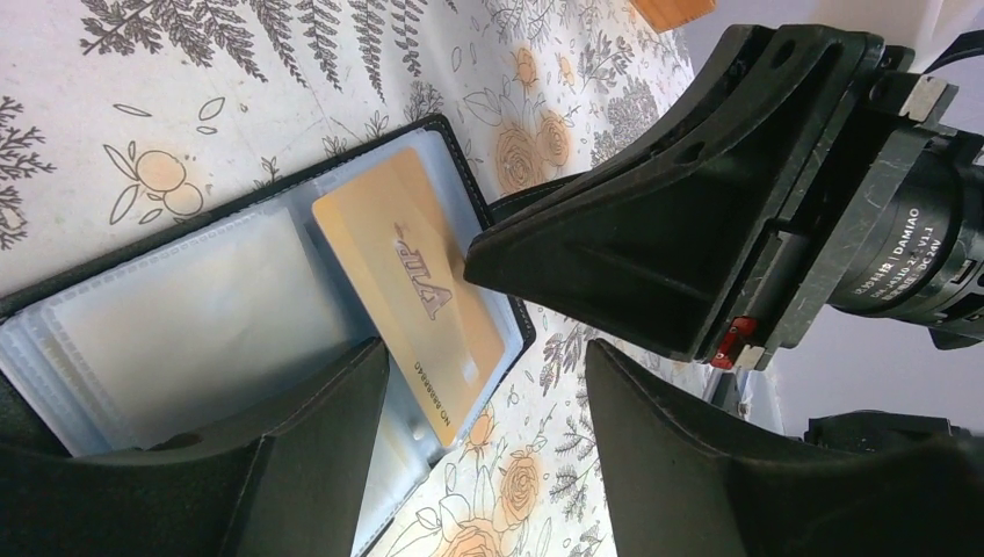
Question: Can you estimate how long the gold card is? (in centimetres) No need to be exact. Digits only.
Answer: 8

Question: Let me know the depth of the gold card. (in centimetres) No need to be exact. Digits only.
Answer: 15

